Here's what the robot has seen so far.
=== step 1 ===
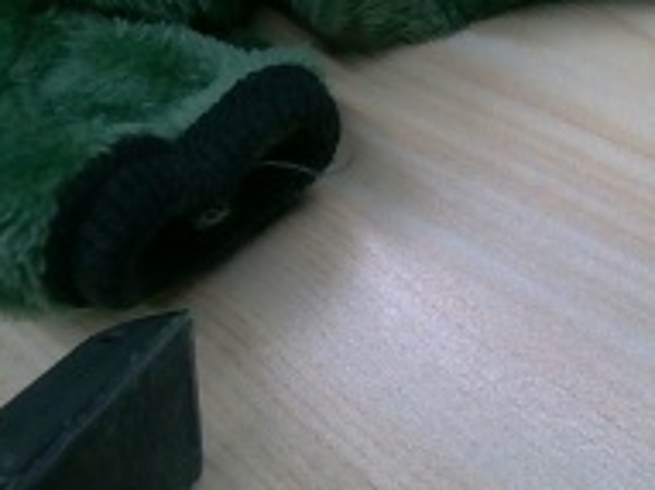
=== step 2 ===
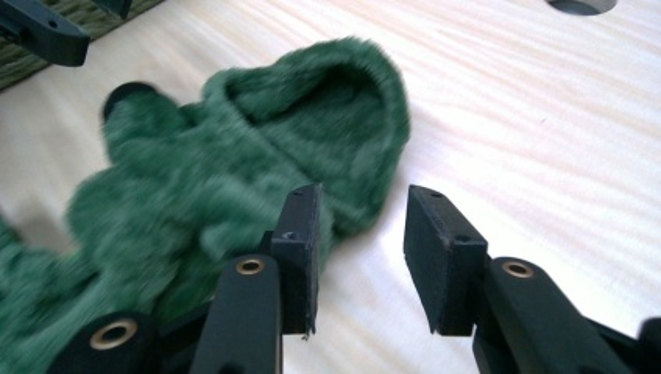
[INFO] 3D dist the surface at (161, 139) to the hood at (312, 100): 9 cm
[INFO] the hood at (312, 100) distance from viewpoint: 21 cm
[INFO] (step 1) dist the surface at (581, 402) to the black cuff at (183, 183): 6 cm
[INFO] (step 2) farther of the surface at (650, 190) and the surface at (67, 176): The surface at (67, 176)
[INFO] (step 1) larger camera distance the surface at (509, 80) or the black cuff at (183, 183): The surface at (509, 80)
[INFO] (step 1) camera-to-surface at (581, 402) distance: 10 cm
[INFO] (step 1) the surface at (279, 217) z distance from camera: 12 cm
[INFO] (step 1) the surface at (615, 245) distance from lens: 11 cm
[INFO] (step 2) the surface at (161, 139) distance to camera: 18 cm
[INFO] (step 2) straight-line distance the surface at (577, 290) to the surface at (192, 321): 17 cm
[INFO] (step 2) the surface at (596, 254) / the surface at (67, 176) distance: 32 cm
